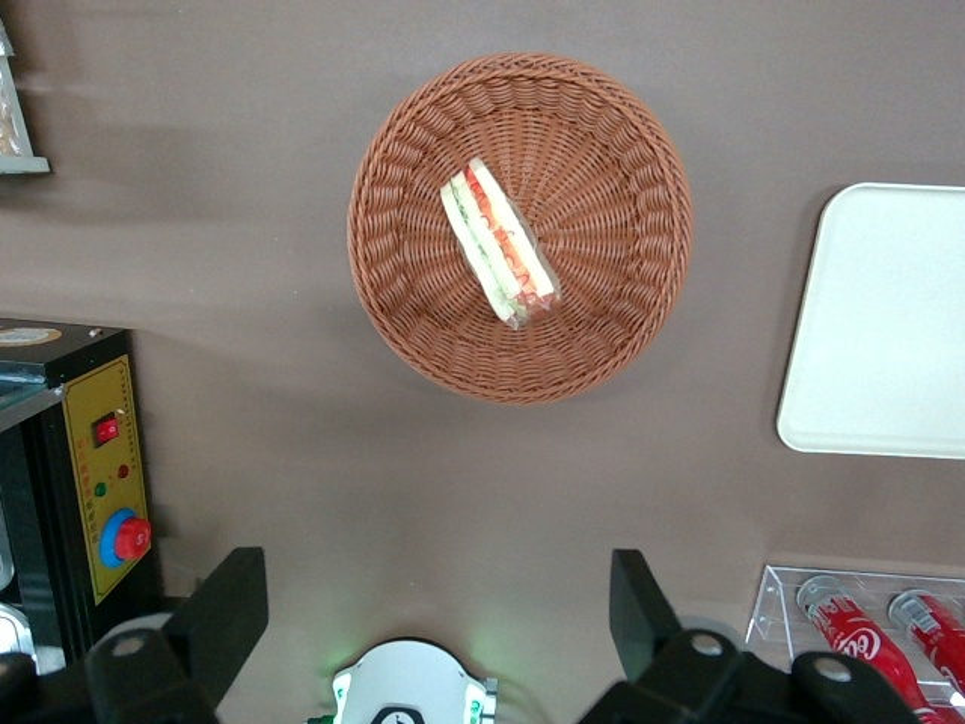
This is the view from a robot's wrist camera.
The reddish-brown woven basket is roughly 287 mm across.
